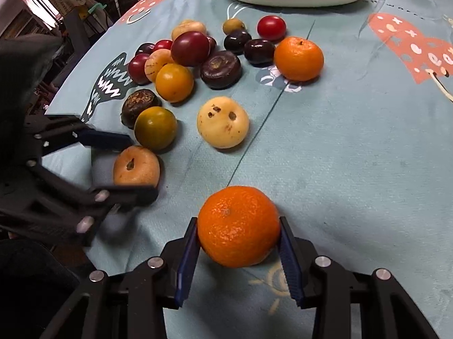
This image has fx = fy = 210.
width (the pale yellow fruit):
0.038 metres
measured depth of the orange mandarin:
0.093 metres
